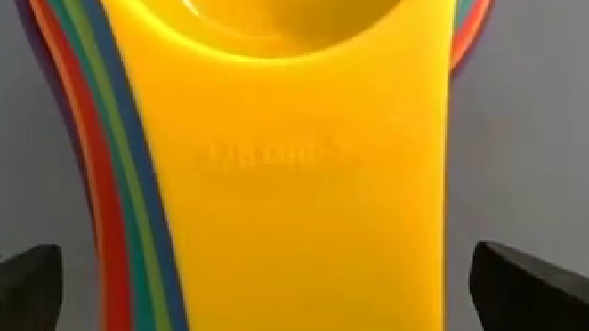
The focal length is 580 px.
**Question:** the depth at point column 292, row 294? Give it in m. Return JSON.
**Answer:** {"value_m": 0.084}

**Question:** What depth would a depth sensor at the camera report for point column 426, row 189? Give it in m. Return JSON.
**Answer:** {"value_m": 0.084}

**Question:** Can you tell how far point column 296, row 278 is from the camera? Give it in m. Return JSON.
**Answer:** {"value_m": 0.084}

